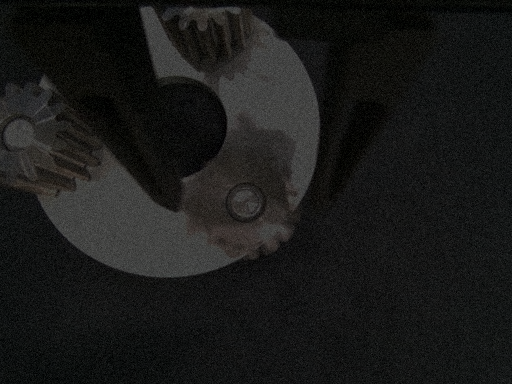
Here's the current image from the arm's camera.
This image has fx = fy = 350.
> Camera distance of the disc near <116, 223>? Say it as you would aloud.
sixteen centimetres
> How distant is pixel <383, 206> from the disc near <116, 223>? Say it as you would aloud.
twelve centimetres
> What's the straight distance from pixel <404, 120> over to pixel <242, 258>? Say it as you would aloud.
ten centimetres
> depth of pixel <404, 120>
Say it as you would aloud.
seventeen centimetres
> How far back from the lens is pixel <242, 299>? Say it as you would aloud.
sixteen centimetres
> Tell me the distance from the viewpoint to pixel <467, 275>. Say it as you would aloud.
sixteen centimetres
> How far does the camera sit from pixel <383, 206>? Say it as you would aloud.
sixteen centimetres
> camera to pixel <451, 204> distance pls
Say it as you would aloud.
sixteen centimetres
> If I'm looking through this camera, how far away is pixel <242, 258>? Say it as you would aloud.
sixteen centimetres
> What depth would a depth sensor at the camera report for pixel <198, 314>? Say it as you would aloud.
sixteen centimetres
